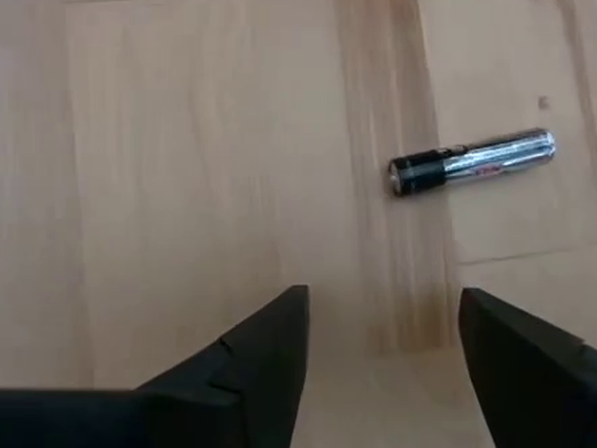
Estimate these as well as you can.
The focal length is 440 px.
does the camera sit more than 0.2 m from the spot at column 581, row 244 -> No
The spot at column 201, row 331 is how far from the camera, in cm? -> Close to 10.9 cm.
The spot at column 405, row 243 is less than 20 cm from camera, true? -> Yes
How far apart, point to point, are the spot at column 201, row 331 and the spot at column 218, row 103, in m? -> Approximately 0.057 m.
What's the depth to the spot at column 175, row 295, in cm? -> Roughly 10.9 cm from the viewpoint.
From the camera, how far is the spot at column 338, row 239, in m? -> It's about 0.111 m away.
